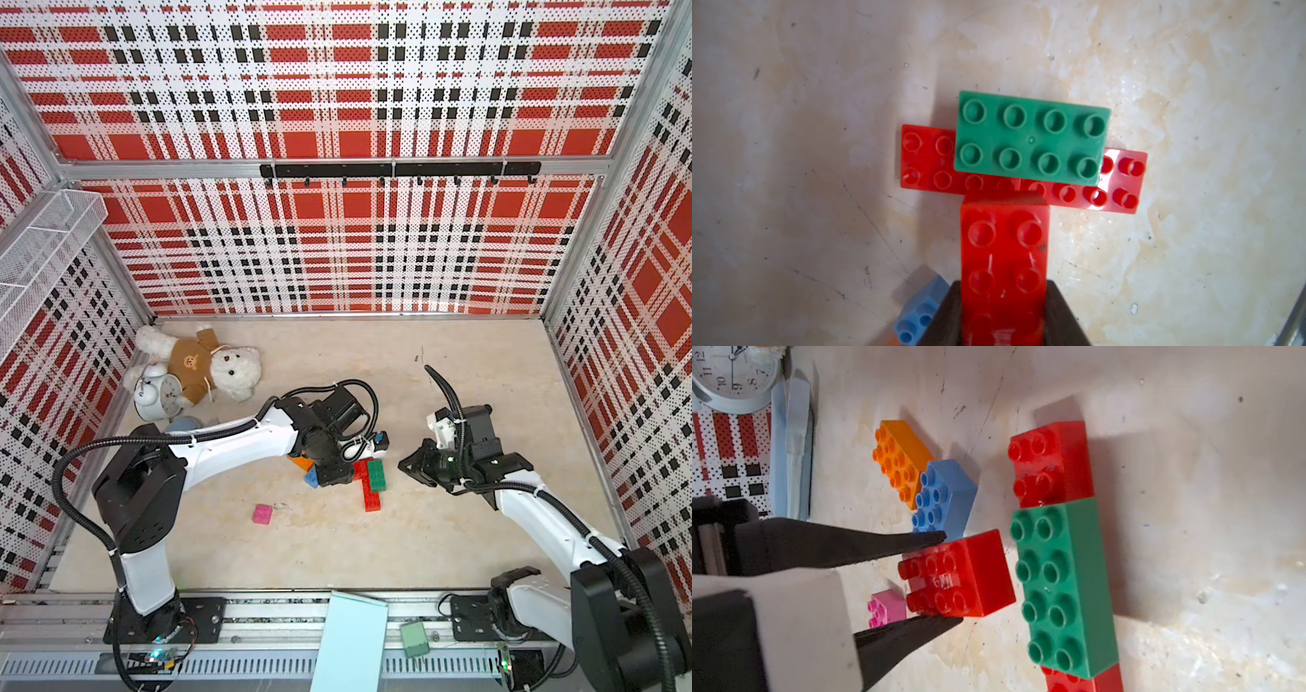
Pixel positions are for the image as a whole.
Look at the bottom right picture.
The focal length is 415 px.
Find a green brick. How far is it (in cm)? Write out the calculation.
Location: (1066, 588)
Endpoints: (1024, 597), (1108, 586)
Size in the image = sqrt((1108 - 1024)^2 + (597 - 586)^2) = 85 px
Physical size ≈ 3.5 cm
Distance from the camera = focal length * physical size / size in the image = 415 * 3.5 / 85 = 17.1 cm
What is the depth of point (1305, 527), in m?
0.13
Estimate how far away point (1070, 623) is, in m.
0.16
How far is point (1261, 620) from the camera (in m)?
0.14
